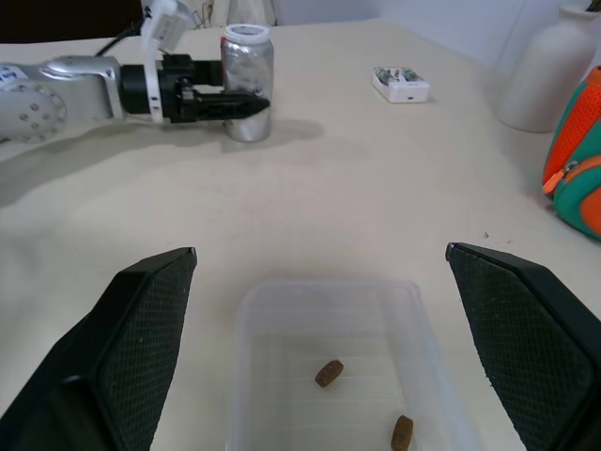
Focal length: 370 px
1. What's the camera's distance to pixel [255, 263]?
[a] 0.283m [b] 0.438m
[a] 0.283m
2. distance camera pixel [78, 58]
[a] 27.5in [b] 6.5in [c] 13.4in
[c] 13.4in
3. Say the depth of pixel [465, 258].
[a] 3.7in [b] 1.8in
[a] 3.7in
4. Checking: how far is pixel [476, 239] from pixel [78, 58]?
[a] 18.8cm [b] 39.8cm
[b] 39.8cm
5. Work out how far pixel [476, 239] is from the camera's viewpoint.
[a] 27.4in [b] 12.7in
[b] 12.7in
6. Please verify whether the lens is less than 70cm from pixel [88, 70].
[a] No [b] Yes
[b] Yes
